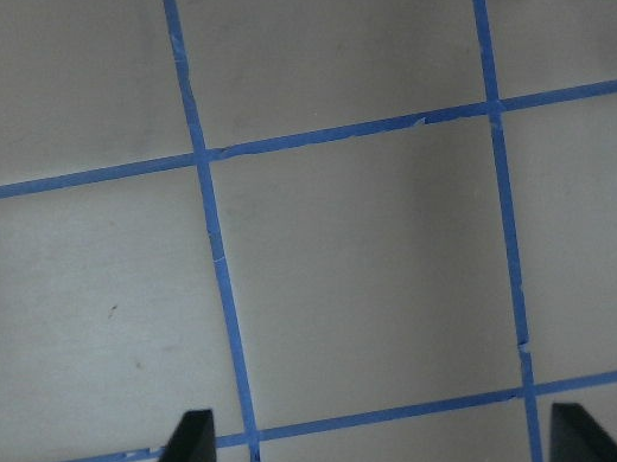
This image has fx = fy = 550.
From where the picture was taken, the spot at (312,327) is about 46 cm away.
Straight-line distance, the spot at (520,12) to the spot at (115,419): 47 cm.
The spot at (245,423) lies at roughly 48 cm from the camera.
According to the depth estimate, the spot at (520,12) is 42 cm from the camera.
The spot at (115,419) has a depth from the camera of 48 cm.
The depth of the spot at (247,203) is 45 cm.
